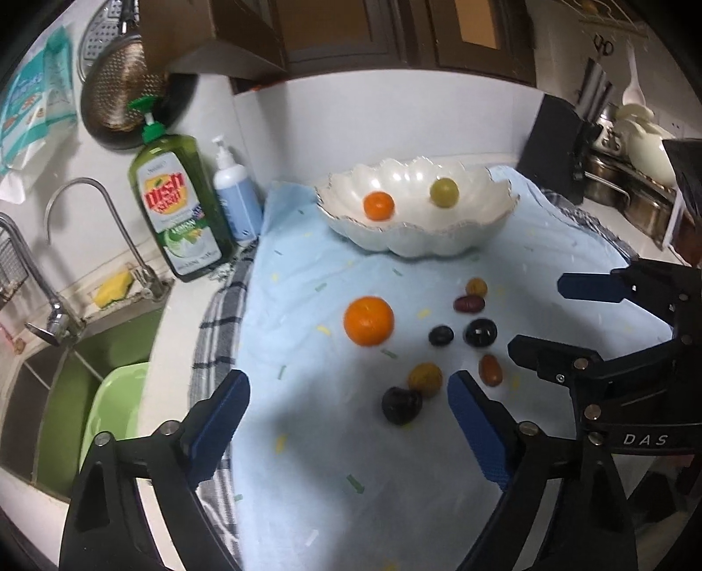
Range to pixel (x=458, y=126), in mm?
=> 440 millimetres
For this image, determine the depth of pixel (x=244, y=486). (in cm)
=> 14.9 centimetres
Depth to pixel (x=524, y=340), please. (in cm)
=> 11.6 centimetres
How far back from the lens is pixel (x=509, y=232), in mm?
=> 339 millimetres
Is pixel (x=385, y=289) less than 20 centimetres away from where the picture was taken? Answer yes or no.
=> no
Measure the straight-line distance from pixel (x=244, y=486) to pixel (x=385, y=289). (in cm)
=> 23.1 centimetres
